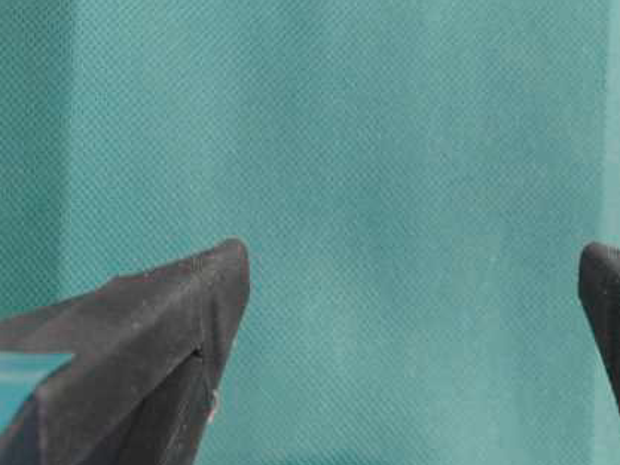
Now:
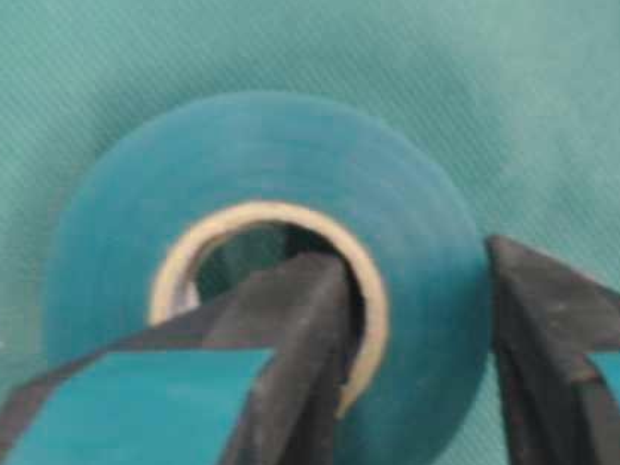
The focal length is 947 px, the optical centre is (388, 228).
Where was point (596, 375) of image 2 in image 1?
on the gripper
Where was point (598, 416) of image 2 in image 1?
on the gripper
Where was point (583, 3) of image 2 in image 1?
[510, 441]
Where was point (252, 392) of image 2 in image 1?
on the gripper
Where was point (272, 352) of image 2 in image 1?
on the gripper
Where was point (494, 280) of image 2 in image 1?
on the gripper
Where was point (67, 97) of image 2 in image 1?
out of view
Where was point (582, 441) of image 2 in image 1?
on the gripper
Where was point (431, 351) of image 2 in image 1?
out of view
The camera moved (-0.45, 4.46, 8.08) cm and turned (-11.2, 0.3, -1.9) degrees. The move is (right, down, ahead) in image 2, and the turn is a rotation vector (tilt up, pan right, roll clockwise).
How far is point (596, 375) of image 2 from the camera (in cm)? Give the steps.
In image 1: it moves with the camera, so can't triangulate
Depth ≈ 9.4 cm
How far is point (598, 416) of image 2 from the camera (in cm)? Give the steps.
In image 1: it moves with the camera, so can't triangulate
Depth ≈ 8.7 cm
